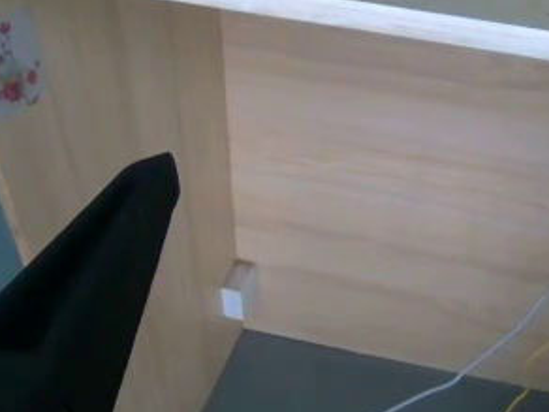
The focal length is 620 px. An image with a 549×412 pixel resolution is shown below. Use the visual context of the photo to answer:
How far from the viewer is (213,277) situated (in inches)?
44.77

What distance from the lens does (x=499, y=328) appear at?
3.666 ft

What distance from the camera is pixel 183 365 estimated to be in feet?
3.62

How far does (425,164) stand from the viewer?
37.68 inches

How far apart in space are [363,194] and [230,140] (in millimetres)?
240

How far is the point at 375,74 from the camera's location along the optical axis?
0.89 meters

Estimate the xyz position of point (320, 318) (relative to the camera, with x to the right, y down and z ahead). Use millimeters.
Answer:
(96, 233, 1266)

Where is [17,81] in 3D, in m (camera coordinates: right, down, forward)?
(-0.223, -0.109, 0.586)

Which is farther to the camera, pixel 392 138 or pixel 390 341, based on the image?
pixel 390 341

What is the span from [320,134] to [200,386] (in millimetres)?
542

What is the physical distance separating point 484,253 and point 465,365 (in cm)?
30.7

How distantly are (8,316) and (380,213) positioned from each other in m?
0.98

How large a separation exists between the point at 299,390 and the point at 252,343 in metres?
0.15

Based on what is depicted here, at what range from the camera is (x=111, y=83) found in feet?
2.34

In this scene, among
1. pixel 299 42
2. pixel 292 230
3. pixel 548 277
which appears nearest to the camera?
pixel 299 42

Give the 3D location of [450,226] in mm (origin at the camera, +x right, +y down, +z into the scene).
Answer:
(297, 37, 1017)

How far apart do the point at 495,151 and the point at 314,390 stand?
60.8cm

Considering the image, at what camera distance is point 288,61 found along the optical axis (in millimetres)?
925

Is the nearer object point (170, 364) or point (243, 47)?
point (243, 47)

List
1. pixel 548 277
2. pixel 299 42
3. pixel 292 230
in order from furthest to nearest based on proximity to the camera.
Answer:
pixel 292 230
pixel 548 277
pixel 299 42

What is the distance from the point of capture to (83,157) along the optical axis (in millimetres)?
703

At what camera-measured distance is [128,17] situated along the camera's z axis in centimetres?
71.1

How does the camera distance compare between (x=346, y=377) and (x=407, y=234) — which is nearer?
(x=407, y=234)
